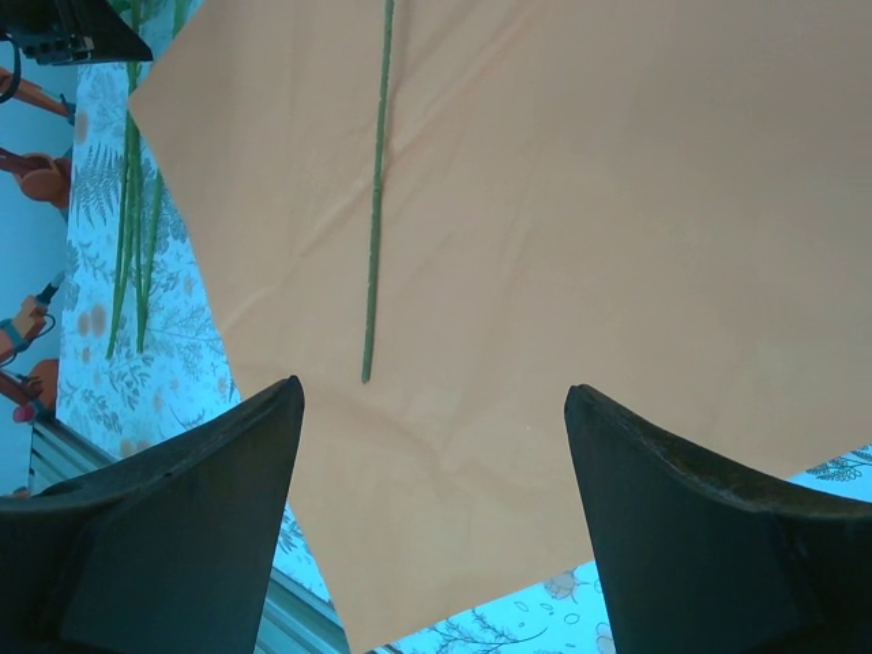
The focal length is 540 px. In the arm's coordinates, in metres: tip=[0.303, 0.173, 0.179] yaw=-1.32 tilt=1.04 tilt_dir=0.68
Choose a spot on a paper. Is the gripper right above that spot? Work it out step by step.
Paper: at (613, 205)
Spot straight below the gripper: (617, 369)
Error right in the image ≈ 0.001 m
Error up in the image ≈ 0.087 m
Image right, in the arm's axes = (cos(yaw), sin(yaw)) = (cos(-1.32), sin(-1.32)) = (0.248, -0.969)
Image up, in the arm's axes = (-sin(yaw), cos(yaw)) = (0.969, 0.248)
Move = error right × image right + error up × image up = 0.001 × (0.248, -0.969) + 0.087 × (0.969, 0.248) = (0.085, 0.021) m
Target = tip + move = (0.303, 0.173) + (0.085, 0.021) = (0.388, 0.194) m
Distance to move = √(0.085² + 0.021²) = 0.088 m
Lined up (within 0.02 m)? 0.088 ≥ 0.02, so no
